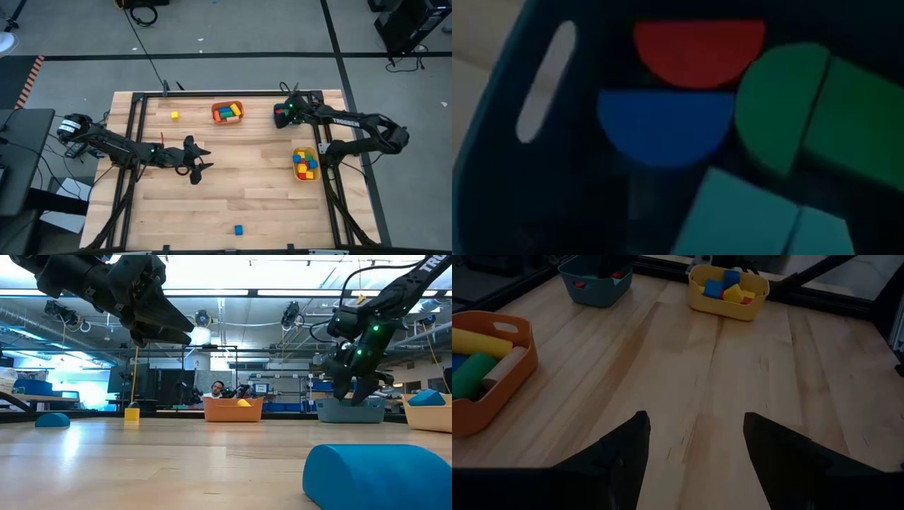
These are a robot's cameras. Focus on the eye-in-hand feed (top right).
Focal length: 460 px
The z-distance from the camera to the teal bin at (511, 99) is 4 in.
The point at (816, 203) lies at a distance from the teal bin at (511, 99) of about 3 in.
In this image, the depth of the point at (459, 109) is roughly 7 in.
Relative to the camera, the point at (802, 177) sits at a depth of 5 in.
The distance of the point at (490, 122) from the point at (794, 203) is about 3 in.
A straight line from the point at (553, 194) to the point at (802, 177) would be 3 in long.
